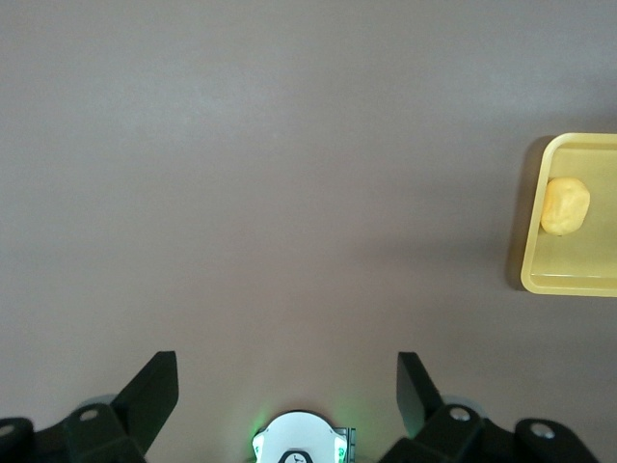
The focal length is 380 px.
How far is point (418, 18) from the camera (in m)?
0.551
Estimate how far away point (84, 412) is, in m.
0.104
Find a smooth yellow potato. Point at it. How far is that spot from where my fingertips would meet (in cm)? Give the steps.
Where the fingertips would meet: at (287, 376), depth ≈ 16.4 cm
Smooth yellow potato: at (566, 197), depth ≈ 57.4 cm
Forward = object depth - fingertip depth = 57.4 - 16.4 = 41.0 cm
Right of the fingertips ≈ 40.6 cm
Down from the fingertips ≈ -12.2 cm
Distance = sqrt(forward^2 + right^2 + down^2) = sqrt(41.0^2 + 40.6^2 + (-12.2)^2) = 59.0 cm
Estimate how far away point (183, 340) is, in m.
0.708
